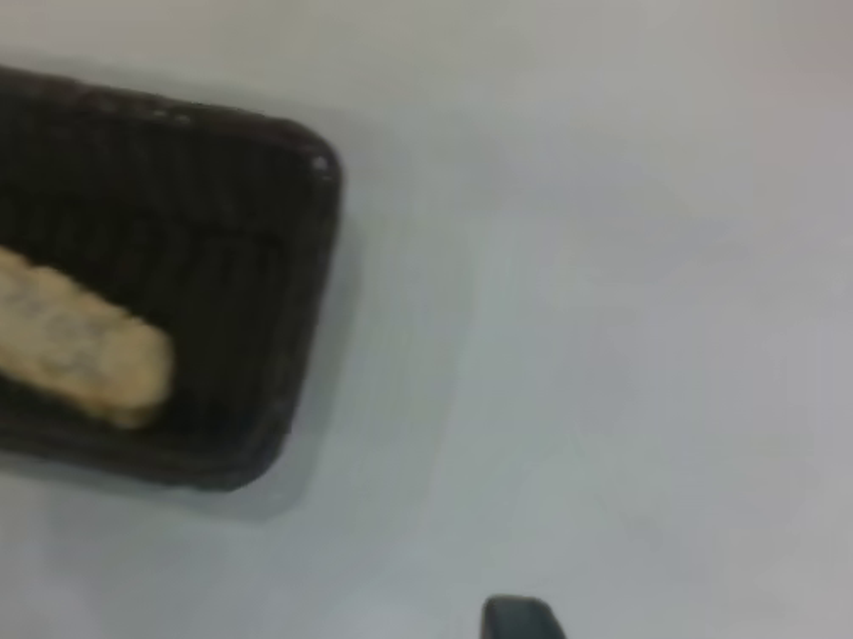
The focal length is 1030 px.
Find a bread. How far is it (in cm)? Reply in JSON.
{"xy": [50, 334], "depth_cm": 56.7}
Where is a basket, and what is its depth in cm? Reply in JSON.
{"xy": [268, 255], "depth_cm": 60.9}
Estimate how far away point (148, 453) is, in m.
0.495
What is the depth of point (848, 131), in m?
0.606
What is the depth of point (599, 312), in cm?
59.3
